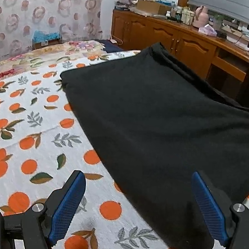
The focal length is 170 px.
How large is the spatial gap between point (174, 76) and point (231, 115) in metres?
0.126

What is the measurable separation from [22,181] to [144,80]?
9.43 inches

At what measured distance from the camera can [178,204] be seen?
0.139 meters

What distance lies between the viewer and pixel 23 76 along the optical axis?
0.309 metres

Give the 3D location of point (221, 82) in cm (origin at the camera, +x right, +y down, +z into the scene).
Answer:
(84.8, -37.7, 129.7)

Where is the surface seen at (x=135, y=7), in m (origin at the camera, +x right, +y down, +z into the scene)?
(0.092, -1.286, 1.553)

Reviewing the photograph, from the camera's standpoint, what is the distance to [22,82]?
0.956 feet

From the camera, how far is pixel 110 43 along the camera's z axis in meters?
1.301

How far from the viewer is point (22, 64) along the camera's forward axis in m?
0.949

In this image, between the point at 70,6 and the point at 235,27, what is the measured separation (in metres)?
1.728

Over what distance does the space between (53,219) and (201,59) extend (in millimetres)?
1355

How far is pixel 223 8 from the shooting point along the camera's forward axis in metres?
1.141

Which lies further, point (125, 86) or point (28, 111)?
point (125, 86)

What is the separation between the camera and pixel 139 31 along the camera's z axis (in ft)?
5.284

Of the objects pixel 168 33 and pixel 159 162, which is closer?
pixel 159 162

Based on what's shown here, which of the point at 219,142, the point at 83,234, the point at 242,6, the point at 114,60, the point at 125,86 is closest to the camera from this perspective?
the point at 83,234

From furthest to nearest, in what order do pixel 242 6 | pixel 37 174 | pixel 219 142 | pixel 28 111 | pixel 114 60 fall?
1. pixel 242 6
2. pixel 114 60
3. pixel 28 111
4. pixel 219 142
5. pixel 37 174

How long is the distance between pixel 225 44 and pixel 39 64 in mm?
1293

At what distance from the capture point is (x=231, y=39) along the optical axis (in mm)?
1167

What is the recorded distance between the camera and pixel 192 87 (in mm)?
278

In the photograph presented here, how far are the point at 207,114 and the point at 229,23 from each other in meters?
1.583

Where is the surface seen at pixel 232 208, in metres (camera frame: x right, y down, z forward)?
(0.053, 0.042, 0.065)

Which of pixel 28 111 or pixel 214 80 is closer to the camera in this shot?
pixel 28 111
